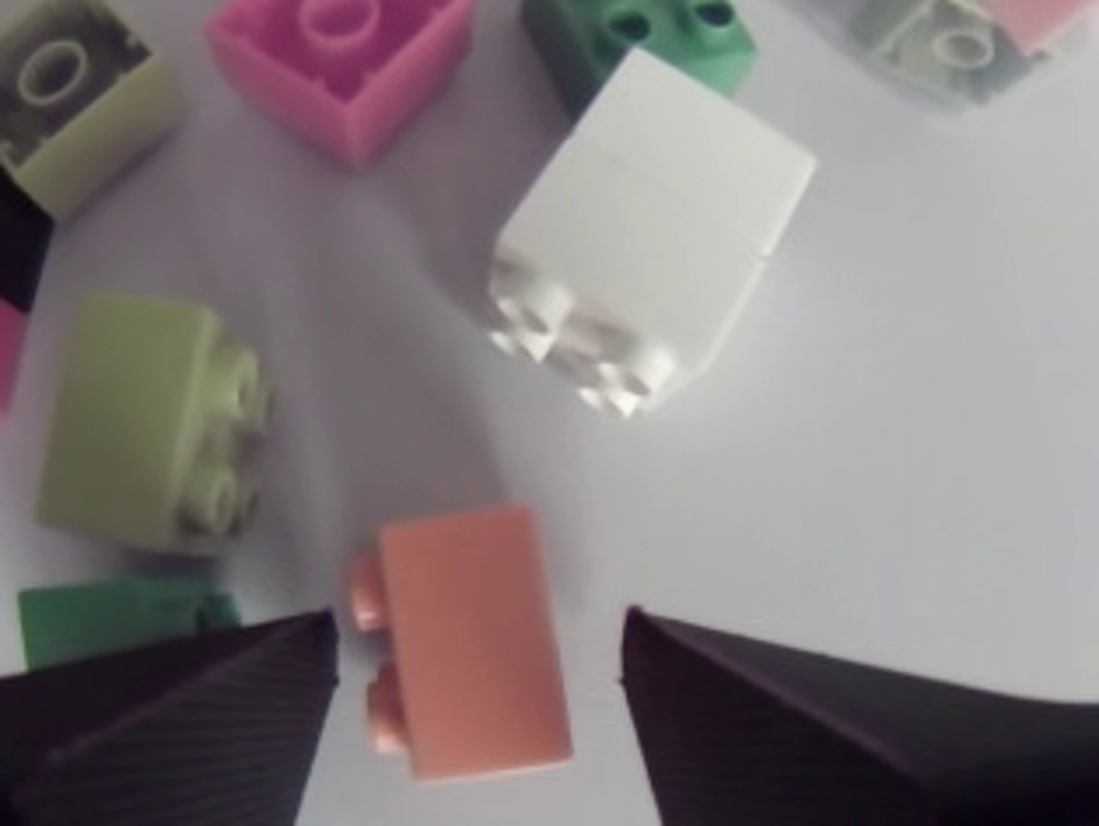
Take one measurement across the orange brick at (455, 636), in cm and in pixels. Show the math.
Physical size ≈ 3.2 cm
Edges: (439, 518), (475, 775)
Apparent size = √((475 - 439)² + (775 - 518)²) = 260 px
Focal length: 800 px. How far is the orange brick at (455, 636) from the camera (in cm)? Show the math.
Distance from the camera = focal length · physical size / apparent size = 800 · 3.2 / 260 = 9.8 cm
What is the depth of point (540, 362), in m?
0.128
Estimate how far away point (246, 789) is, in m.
0.085
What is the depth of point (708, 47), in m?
0.120
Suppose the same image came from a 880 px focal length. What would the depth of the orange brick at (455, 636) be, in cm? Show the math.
Distance from the camera = focal length · physical size / apparent size = 880 · 3.2 / 260 = 10.8 cm
